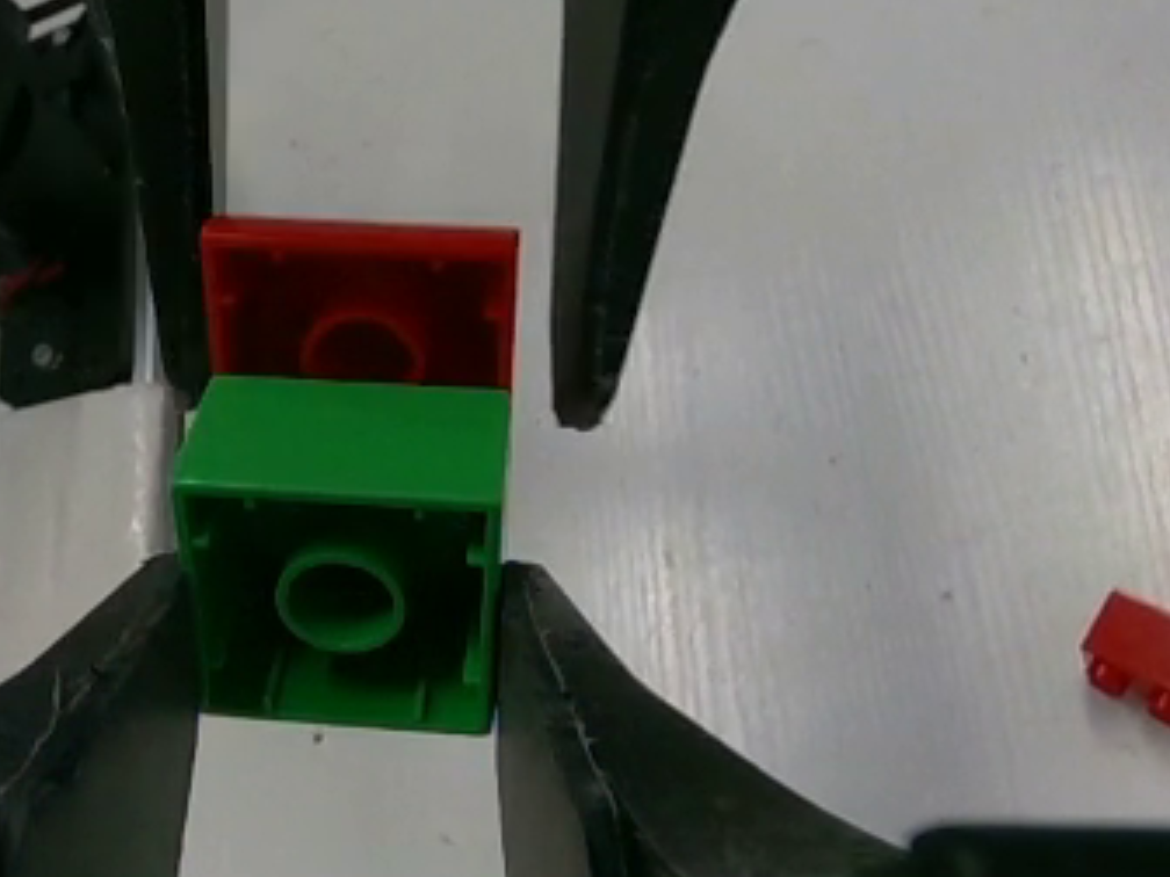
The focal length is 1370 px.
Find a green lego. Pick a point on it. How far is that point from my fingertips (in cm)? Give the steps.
Where the fingertips would meet: at (347, 590), depth: about 14.9 cm
Green lego: at (336, 499), depth: about 12.7 cm
Ahead = object depth - fingertip depth = 12.7 - 14.9 = -2.2 cm
Right of the fingertips: about 0.0 cm
Down from the fingertips: about -1.1 cm
Total distance = sqrt(ahead^2 + right^2 + down^2) = sqrt((-2.2)^2 + 0.0^2 + (-1.1)^2) = 2.5 cm
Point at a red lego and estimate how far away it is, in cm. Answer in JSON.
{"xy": [1140, 645], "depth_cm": 35.2}
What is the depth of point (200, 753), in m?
0.52
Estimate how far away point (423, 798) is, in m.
0.47
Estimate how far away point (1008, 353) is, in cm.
42.1
